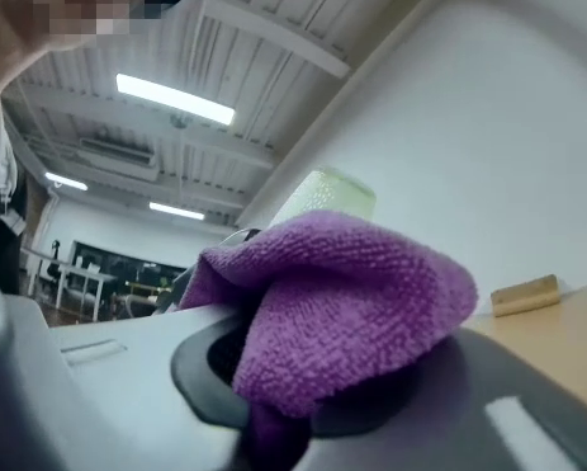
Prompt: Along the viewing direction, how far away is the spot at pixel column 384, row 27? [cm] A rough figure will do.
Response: Approximately 84 centimetres.

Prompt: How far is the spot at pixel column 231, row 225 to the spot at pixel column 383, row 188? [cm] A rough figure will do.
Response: Approximately 427 centimetres.

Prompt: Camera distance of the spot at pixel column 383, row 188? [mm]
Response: Approximately 1125 millimetres.

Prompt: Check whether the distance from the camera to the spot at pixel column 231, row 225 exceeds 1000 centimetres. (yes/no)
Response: No.

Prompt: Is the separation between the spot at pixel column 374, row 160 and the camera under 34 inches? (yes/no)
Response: No.

